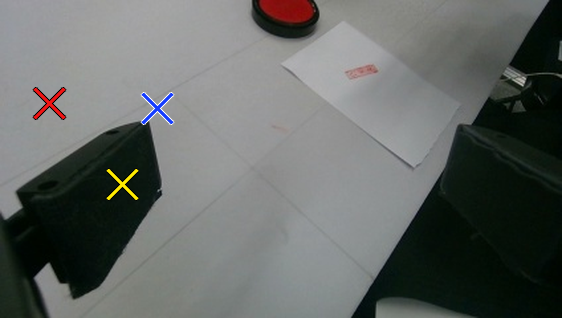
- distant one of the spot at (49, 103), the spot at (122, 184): spot at (49, 103)
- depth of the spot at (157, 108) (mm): 213
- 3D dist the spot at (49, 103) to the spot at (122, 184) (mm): 183
